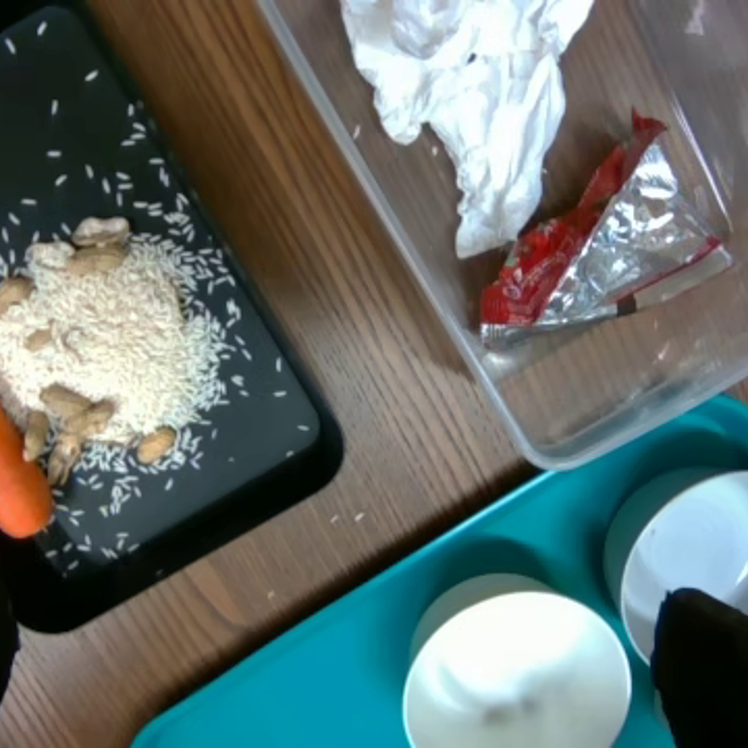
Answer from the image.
**Question:** Given that the teal tray at (308, 695) won't move, must the small cup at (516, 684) go left or right to reach it?
**Answer:** left

**Question:** Quick one: down or up in the image to get the gripper lined up with the small cup?
**Answer:** down

